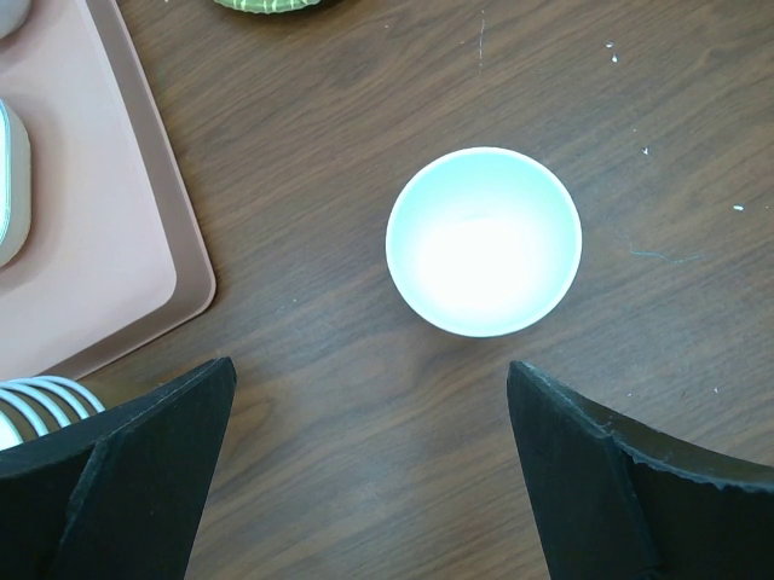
Is the pink tray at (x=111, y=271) positioned less than 20 centimeters from the arm's fingertips? Answer yes or no. no
